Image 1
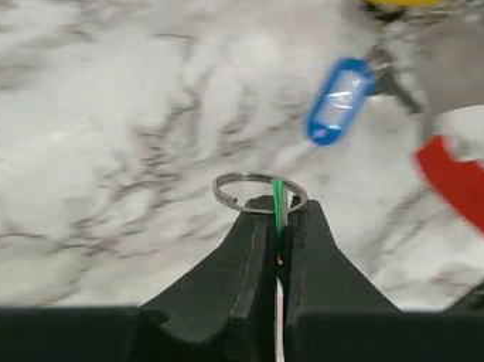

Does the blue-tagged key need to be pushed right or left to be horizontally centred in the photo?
left
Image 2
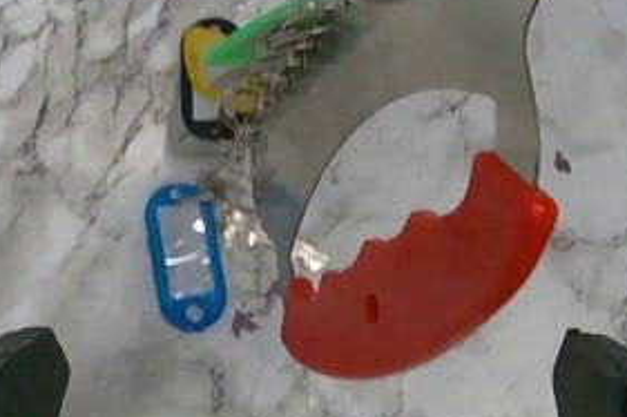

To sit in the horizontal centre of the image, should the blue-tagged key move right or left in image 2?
right
